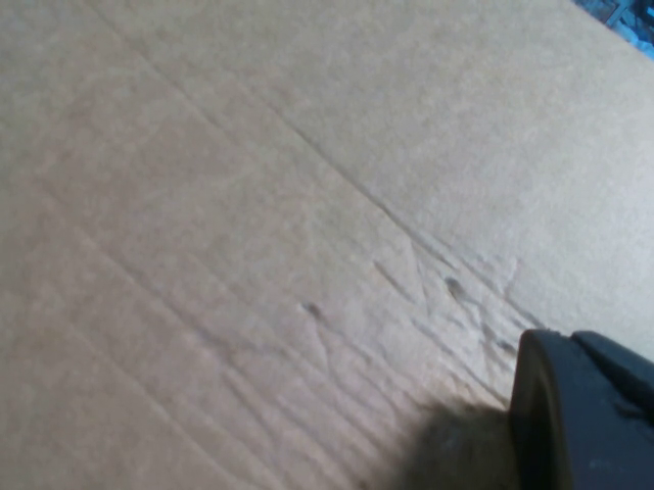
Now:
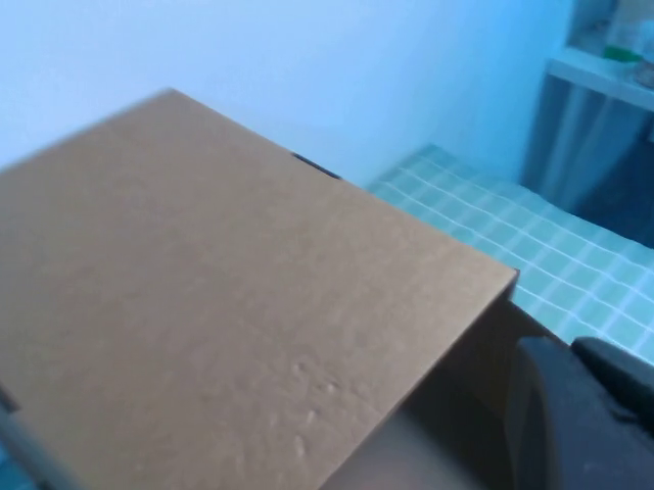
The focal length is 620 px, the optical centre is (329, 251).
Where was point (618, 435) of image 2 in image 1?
on the gripper
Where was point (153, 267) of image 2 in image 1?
out of view
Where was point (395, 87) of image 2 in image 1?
out of view
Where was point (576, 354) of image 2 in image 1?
on the gripper
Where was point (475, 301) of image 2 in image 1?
out of view
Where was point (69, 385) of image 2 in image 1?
out of view
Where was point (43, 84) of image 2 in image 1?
out of view
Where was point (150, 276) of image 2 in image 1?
out of view
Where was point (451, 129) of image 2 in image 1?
out of view
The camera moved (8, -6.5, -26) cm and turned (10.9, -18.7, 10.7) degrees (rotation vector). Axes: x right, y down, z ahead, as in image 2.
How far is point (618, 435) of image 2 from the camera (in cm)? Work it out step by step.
In image 1: it moves with the camera, so can't triangulate
Depth by eye ≈ 8.1 cm
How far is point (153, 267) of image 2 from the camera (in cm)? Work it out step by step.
In image 1: out of view, so can't triangulate
Depth by eye ≈ 40.2 cm
